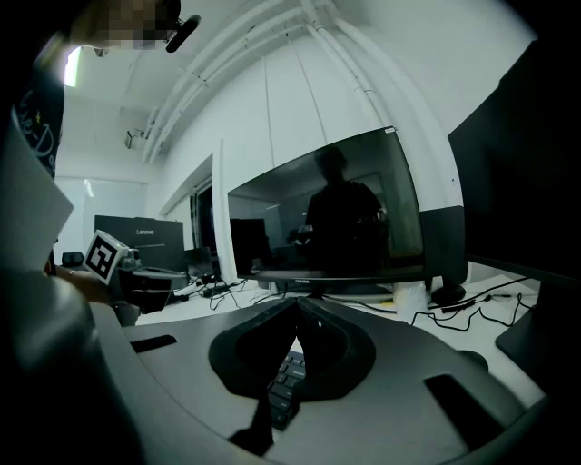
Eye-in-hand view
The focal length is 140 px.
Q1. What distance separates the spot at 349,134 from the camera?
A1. 52.6cm

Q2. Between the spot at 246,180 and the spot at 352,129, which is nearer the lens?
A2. The spot at 352,129

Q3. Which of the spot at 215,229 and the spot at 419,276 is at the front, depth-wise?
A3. The spot at 419,276

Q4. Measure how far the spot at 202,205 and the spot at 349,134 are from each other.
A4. 162.4cm

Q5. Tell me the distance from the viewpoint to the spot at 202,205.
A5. 142.5cm

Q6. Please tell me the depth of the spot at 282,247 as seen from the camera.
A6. 41.1cm

